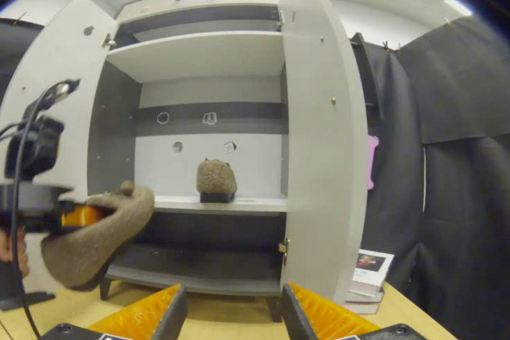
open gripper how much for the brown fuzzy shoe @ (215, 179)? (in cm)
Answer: Around 6.8 cm across.
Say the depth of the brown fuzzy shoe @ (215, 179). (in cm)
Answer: Close to 38.2 cm.
